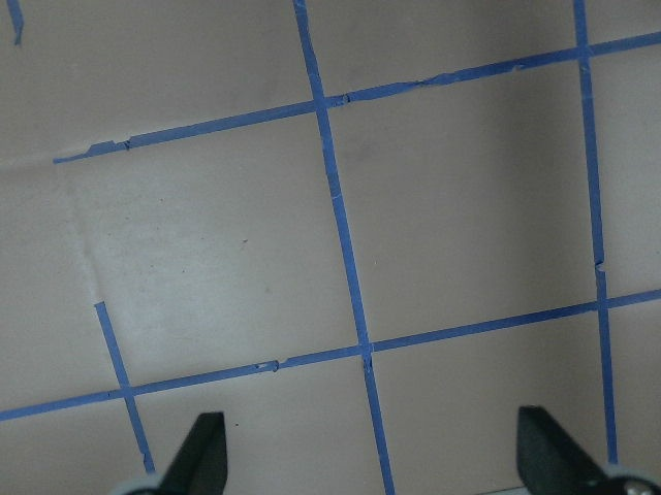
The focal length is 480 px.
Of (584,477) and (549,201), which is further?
(549,201)

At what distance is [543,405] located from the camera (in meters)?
0.498

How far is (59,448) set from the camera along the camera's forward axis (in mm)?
504

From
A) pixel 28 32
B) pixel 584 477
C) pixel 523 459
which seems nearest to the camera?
pixel 584 477

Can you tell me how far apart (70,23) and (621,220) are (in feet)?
1.744

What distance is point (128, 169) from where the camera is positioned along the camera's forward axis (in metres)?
0.443

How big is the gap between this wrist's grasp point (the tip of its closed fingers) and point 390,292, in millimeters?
313

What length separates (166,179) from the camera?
0.445m

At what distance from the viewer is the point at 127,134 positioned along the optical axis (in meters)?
0.436

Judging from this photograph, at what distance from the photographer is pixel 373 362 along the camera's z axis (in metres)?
0.485

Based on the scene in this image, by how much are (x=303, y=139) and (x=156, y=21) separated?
0.529 ft

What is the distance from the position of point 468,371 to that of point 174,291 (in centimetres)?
30.5

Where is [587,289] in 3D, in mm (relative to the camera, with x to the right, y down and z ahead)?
(249, 41, 470)

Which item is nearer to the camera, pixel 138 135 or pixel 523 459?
pixel 523 459

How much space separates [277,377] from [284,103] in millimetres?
269

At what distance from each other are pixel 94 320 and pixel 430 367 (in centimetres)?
33.8

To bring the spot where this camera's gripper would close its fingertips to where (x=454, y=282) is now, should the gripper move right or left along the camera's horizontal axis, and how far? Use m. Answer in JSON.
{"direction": "right", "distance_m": 0.107}

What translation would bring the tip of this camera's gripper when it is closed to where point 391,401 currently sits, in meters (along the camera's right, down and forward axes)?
(0.049, 0.101, 0.335)

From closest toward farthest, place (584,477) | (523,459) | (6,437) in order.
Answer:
1. (584,477)
2. (523,459)
3. (6,437)

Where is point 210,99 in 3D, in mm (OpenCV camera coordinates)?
(-110, -133, 430)

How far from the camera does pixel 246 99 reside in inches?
16.93

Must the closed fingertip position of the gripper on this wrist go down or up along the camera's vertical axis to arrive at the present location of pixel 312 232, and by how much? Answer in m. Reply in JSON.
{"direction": "up", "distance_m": 0.072}

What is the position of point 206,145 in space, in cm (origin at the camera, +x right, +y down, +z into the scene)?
(-11.6, -9.3, 43.8)

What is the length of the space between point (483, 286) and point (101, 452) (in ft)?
1.416

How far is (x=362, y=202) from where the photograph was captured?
0.451m

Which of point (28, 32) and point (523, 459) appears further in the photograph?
point (28, 32)

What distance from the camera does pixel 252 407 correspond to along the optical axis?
0.495 meters
